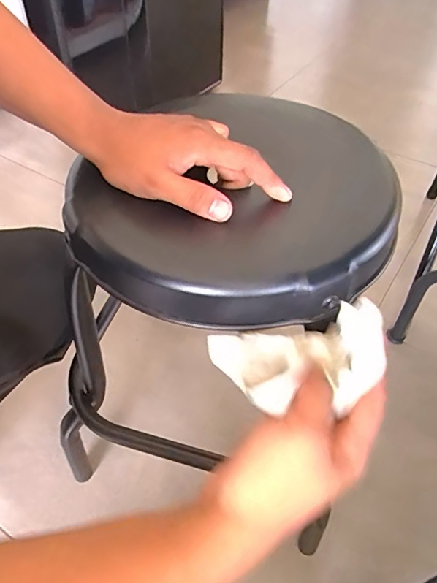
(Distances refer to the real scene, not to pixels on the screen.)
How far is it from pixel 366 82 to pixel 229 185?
1401 millimetres

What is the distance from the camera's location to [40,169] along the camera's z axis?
1.178m

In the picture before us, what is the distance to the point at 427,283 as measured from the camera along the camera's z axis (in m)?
0.700

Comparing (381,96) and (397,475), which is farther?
(381,96)

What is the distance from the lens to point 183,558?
24.5 cm

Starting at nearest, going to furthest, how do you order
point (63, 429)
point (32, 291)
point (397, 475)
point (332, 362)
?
point (332, 362), point (32, 291), point (63, 429), point (397, 475)

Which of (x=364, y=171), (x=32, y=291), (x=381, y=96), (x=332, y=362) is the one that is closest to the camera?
(x=332, y=362)

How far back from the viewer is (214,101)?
0.506 metres

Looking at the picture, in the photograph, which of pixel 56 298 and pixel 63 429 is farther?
pixel 63 429

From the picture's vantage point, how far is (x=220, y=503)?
26.2 centimetres

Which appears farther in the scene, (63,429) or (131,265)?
(63,429)

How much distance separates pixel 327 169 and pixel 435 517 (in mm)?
501

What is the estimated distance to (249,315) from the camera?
1.084 feet

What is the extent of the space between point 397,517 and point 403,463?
86 millimetres

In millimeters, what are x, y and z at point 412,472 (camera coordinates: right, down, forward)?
(286, 267, 681)

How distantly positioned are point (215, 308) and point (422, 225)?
914mm

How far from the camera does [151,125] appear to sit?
0.362 m

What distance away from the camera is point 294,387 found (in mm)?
284

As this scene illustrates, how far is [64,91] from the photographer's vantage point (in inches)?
14.11

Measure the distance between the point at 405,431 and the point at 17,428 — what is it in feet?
2.003

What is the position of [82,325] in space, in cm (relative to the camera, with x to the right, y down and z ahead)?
(-13.4, 3.3, 44.9)

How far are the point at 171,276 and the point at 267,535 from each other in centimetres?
17.4

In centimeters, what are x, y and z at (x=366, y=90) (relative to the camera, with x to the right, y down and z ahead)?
(49.5, -67.1, 154.2)
